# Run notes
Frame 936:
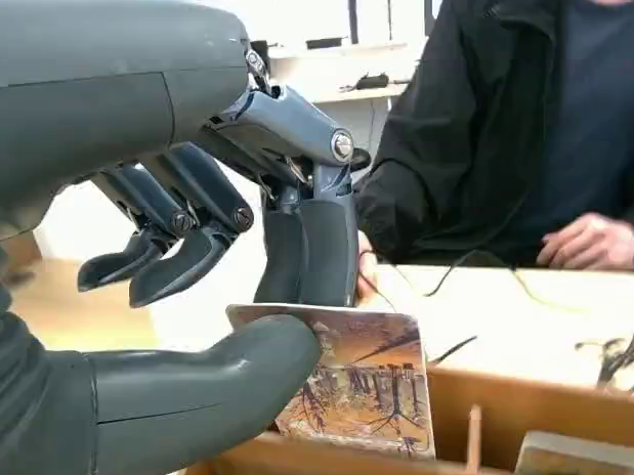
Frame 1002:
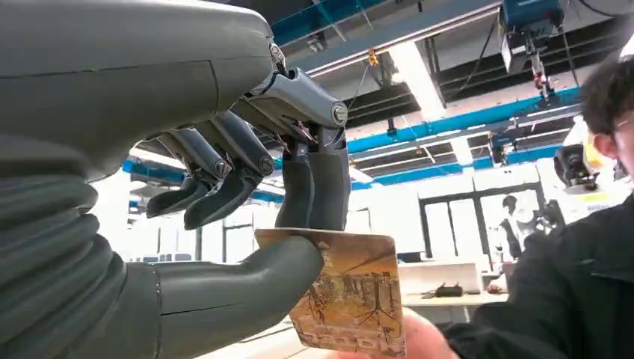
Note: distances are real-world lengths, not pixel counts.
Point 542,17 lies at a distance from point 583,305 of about 2.037m.
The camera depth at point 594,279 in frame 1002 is 0.427m.
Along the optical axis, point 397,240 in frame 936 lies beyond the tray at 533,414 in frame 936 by 0.487m.
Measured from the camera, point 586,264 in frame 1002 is 0.440m away.
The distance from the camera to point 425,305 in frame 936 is 0.427m.
